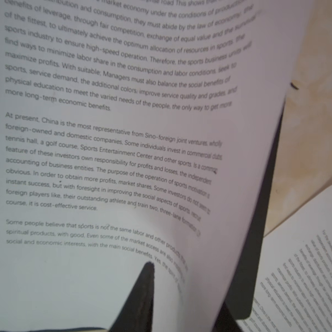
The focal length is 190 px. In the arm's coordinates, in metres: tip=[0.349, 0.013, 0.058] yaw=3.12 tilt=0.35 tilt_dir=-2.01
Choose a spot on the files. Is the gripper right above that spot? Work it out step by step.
Files: pixel (83, 144)
Going straight down, the gripper lands at: (163, 229)
Error right in the image ≈ -0.052 m
Error up in the image ≈ 0.060 m
Image right, in the arm's axes = (cos(yaw), sin(yaw)) = (cos(3.12), sin(3.12)) = (-1.000, 0.022)
Image up, in the arm's axes = (-sin(yaw), cos(yaw)) = (-0.022, -1.000)
Move = error right · image right + error up · image up = -0.052 · (-1.000, 0.022) + 0.060 · (-0.022, -1.000) = (0.051, -0.061) m
Goal = tip + move = (0.349, 0.013) + (0.051, -0.061) = (0.400, -0.048) m
Length of the move = √(0.051² + (-0.061)²) = 0.080 m
Lined up (within 0.02 m)? 0.080 ≥ 0.02, so no
